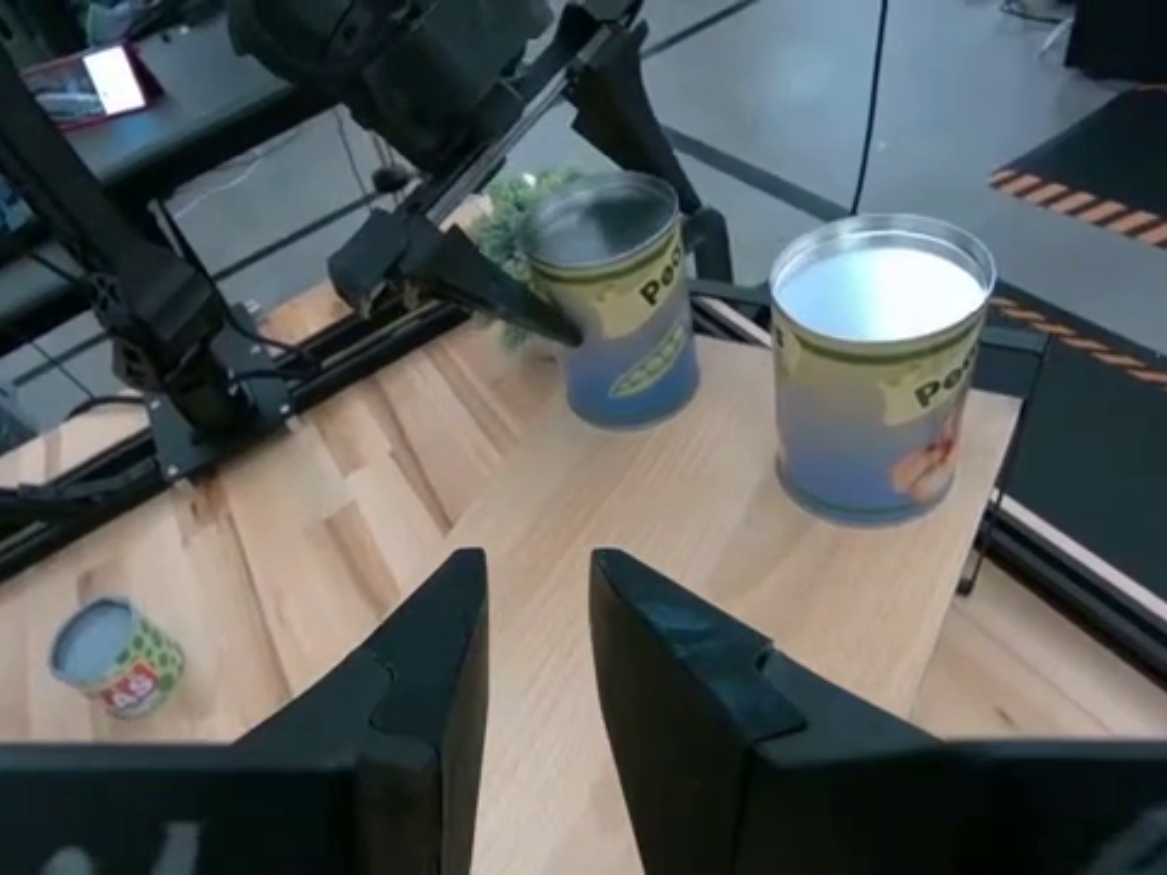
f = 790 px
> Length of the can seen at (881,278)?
Approx. 11.3 cm.
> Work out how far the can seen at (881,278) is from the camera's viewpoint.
Approx. 26.1 cm.
